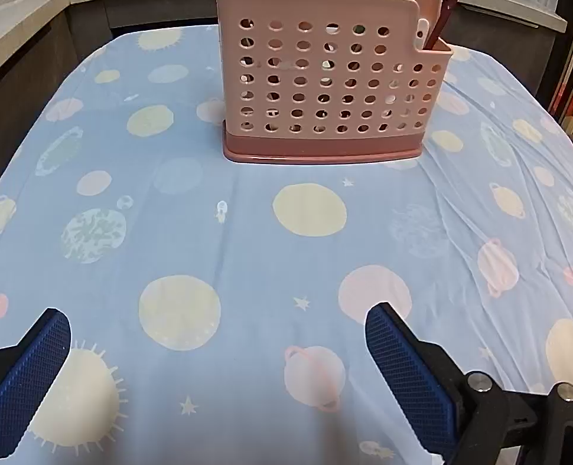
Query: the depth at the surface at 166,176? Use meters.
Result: 0.274 m
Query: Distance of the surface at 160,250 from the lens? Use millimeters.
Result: 232 mm
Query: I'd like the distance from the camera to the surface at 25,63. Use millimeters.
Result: 451 mm
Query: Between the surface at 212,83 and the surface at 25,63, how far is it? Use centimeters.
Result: 39.0 cm
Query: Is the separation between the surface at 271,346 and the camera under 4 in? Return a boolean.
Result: False
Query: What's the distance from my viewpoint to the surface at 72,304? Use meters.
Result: 0.199 m
